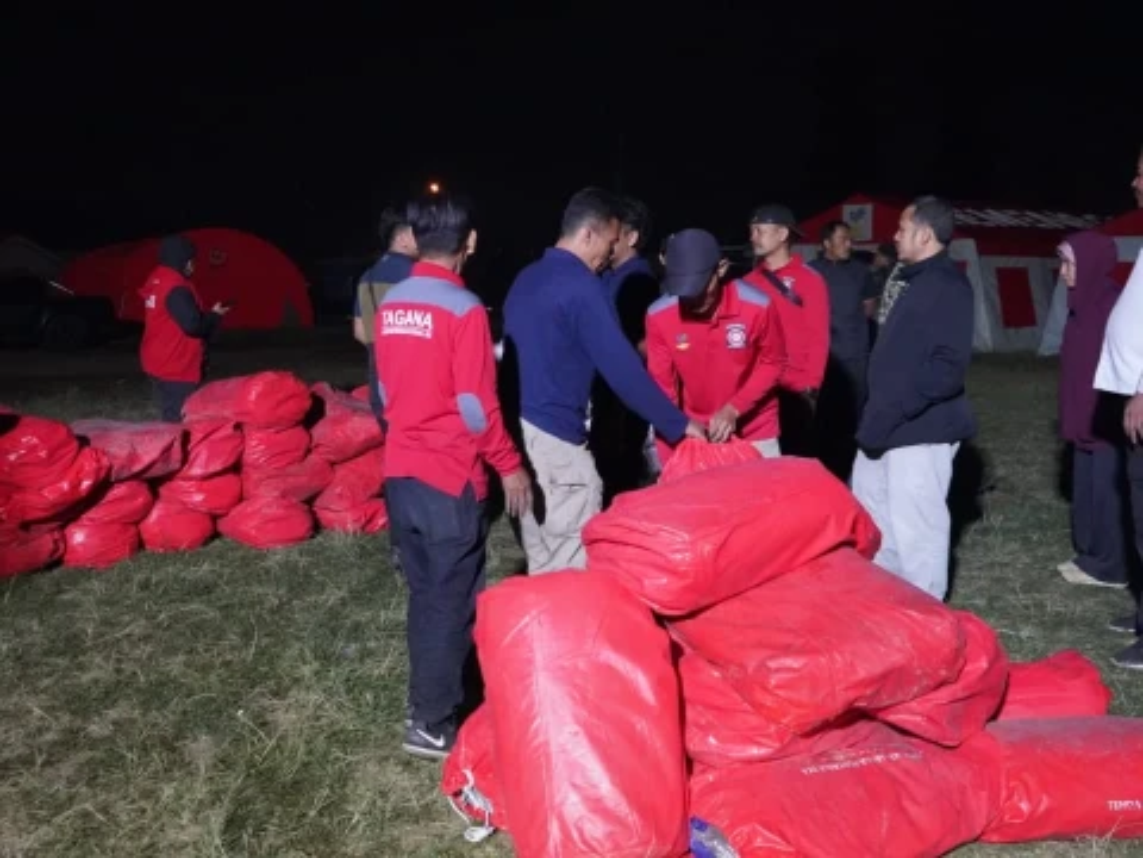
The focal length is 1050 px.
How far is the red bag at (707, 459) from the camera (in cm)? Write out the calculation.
Opposite edges: (658, 480), (760, 453)
Real span: about 37.7 cm
Apparent span = sqrt((760 - 658)^2 + (480 - 453)^2) = 106 px
Depth = focal length * real span / apparent span = 1050 * 37.7 / 106 = 373.4 cm
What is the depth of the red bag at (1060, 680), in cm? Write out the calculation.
Opposite edges: (1003, 698), (1110, 693)
Real span: about 34.1 cm
Apparent span = sqrt((1110 - 1003)^2 + (698 - 693)^2) = 107 px
Depth = focal length * real span / apparent span = 1050 * 34.1 / 107 = 334.6 cm
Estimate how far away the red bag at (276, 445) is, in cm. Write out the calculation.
Opposite edges: (242, 449), (310, 445)
Real span: about 38.9 cm
Apparent span = sqrt((310 - 242)^2 + (449 - 445)^2) = 68 px
Depth = focal length * real span / apparent span = 1050 * 38.9 / 68 = 600.7 cm
